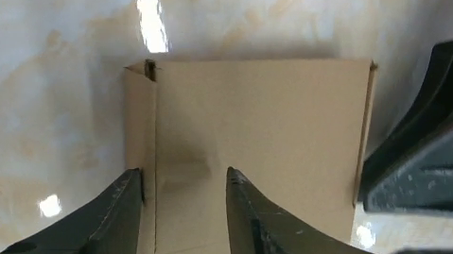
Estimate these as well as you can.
Compute the distance along the gripper's forward axis from the finger tips to the plain brown cardboard box at <286, 122>. Answer: Estimated 32 mm.
Is the plain brown cardboard box at <286, 122> left or right of the robot hand? Answer: Right, I think.
